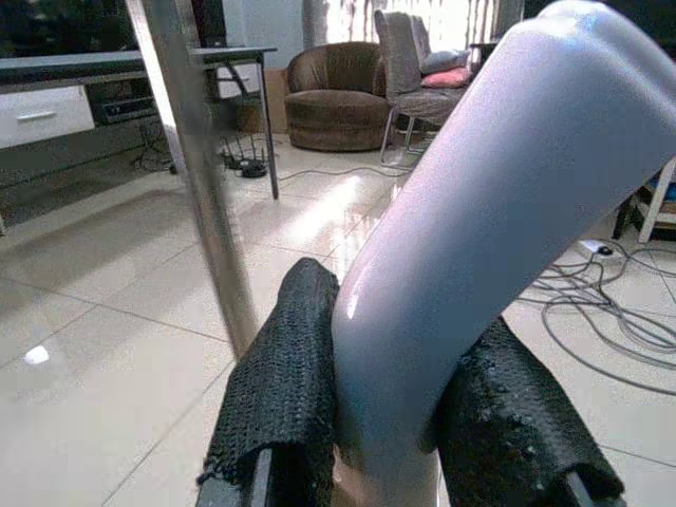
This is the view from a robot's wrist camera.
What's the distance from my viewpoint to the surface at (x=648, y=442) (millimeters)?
Roughly 783 mm from the viewpoint.
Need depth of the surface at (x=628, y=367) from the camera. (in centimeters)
Looks like 94.6 cm.
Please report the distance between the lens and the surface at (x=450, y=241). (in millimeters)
Estimated at 61 mm.
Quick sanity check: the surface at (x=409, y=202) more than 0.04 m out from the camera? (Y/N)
Y
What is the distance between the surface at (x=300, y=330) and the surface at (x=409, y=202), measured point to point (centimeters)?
approx 2.7 cm
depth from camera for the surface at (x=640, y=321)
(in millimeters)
About 1081 mm.
